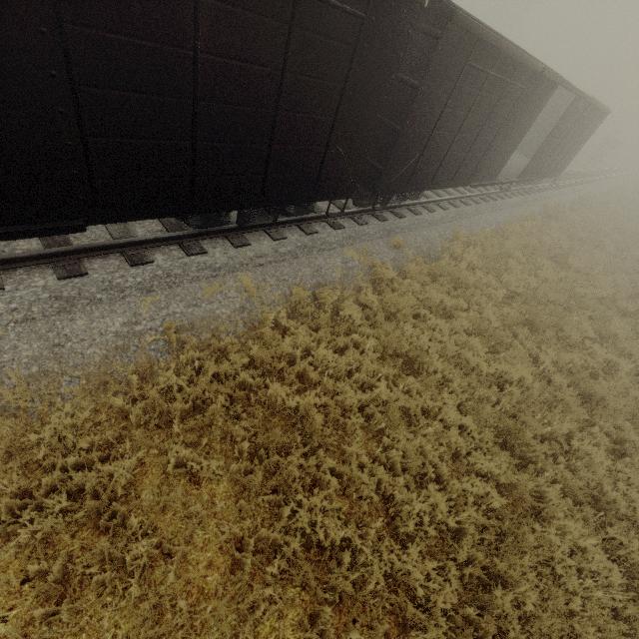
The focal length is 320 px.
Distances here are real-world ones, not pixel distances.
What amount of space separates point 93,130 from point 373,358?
5471mm

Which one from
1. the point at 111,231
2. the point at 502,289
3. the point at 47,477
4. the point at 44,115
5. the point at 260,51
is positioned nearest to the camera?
the point at 44,115

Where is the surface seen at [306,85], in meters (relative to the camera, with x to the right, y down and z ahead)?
(-0.21, -3.70, 5.05)

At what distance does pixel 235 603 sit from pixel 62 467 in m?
2.57

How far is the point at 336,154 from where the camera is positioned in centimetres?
649

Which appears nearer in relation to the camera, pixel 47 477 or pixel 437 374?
pixel 47 477

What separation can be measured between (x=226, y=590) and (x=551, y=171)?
23055 mm

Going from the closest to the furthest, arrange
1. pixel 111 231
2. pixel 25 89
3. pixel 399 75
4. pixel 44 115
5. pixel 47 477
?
pixel 25 89, pixel 44 115, pixel 47 477, pixel 111 231, pixel 399 75

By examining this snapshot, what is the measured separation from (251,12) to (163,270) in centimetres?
402

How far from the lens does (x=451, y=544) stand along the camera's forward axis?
4.64 meters

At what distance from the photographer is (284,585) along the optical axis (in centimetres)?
379

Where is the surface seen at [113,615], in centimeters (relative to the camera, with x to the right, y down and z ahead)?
(-205, 294, 318)

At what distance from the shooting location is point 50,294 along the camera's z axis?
484 cm

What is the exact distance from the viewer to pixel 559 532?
4.56 metres

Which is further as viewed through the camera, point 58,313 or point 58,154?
point 58,313

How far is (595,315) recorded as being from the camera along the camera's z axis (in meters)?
10.4

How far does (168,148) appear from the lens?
173 inches

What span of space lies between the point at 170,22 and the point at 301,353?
15.7 feet

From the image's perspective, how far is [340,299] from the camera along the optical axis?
7484mm

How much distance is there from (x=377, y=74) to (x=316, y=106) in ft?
4.73

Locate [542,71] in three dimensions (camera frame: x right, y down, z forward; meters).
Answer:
(6.62, -7.37, 9.48)

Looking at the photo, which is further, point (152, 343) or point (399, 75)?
point (399, 75)

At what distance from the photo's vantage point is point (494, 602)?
3.96m
